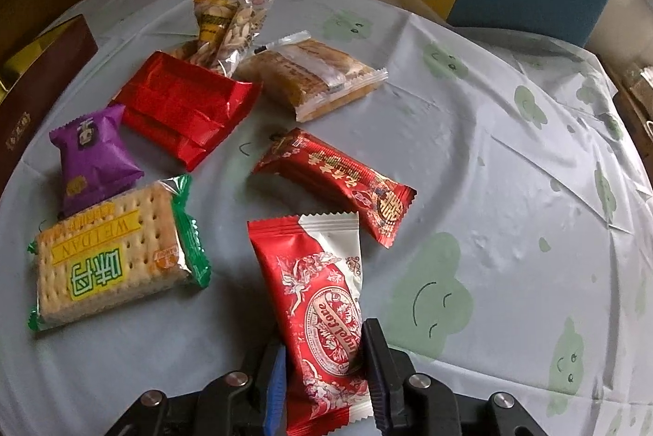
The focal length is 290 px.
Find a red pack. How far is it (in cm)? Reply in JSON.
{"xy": [185, 105], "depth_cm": 13.5}
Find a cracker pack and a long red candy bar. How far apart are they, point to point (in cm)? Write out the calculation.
Cracker pack: at (109, 260), depth ≈ 10.2 cm
Long red candy bar: at (341, 183), depth ≈ 13.2 cm
Gap across the image ≈ 11.1 cm
Depth gap = 13.2 − 10.2 = 3.0 cm
Straight-line distance = √(gap across the image² + depth gap²) = √(11.1² + 3.0²) = 11.5 cm
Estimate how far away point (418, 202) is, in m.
0.152
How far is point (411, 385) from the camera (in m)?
0.072
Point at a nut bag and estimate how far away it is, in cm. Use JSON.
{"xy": [229, 26], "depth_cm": 13.9}
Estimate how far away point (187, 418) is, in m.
0.063
